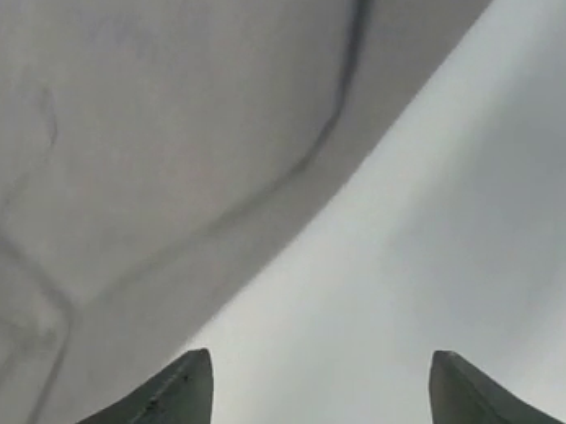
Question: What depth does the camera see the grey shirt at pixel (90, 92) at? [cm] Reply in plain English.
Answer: The grey shirt at pixel (90, 92) has a depth from the camera of 26.1 cm.

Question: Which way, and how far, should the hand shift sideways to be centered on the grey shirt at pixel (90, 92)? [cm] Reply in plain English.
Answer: To be in line with the grey shirt at pixel (90, 92), the fingertips should slide 9.1 cm left.

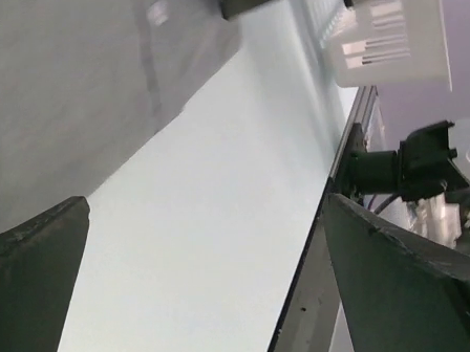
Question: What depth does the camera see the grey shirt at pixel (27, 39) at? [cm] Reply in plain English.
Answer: The grey shirt at pixel (27, 39) has a depth from the camera of 16.5 cm.

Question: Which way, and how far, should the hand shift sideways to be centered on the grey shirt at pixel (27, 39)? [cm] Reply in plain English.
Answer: To be in line with the grey shirt at pixel (27, 39), the fingertips should slide 7.1 cm left.

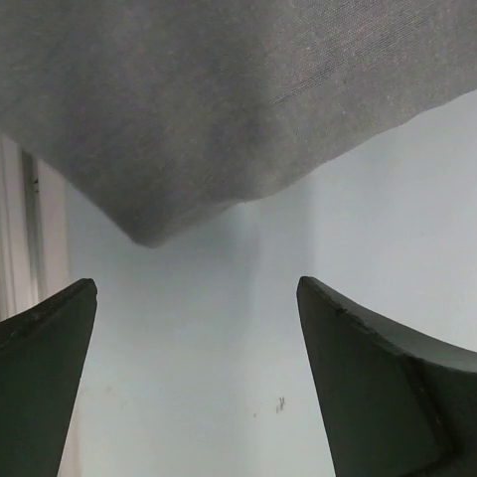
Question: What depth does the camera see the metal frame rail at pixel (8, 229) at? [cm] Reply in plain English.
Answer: The metal frame rail at pixel (8, 229) has a depth from the camera of 18.9 cm.

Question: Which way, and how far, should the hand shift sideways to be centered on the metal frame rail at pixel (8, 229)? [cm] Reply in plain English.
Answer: To be in line with the metal frame rail at pixel (8, 229), the fingertips should slide 9.2 cm left.

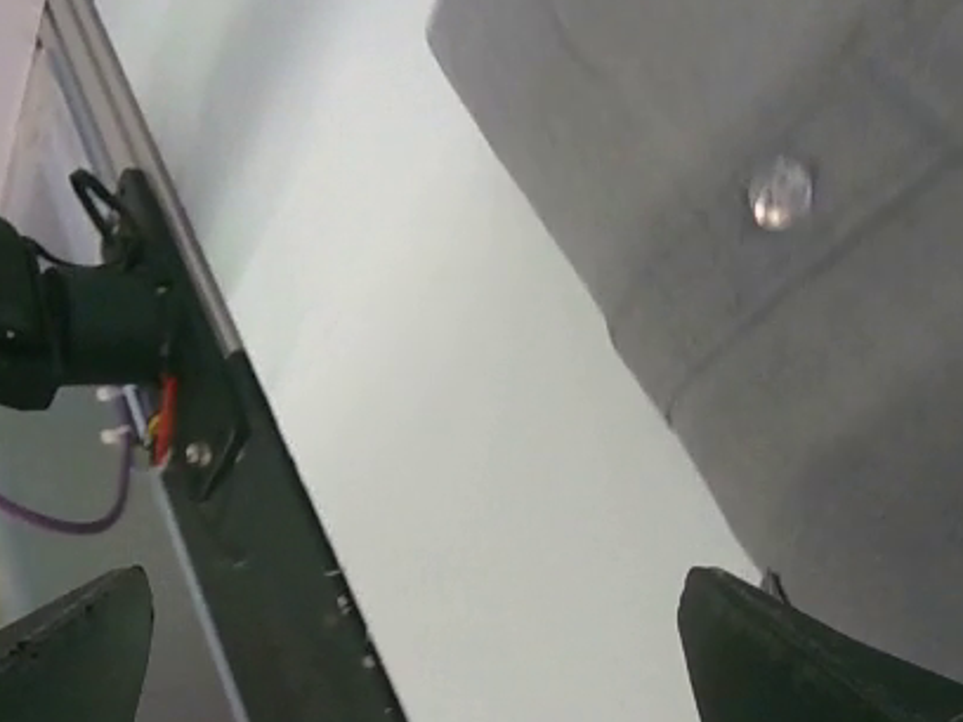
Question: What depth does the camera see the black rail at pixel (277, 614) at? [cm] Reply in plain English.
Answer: The black rail at pixel (277, 614) has a depth from the camera of 44.8 cm.

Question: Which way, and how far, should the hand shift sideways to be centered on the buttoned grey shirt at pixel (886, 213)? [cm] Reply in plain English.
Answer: To be in line with the buttoned grey shirt at pixel (886, 213), the fingertips should slide 9.6 cm right.

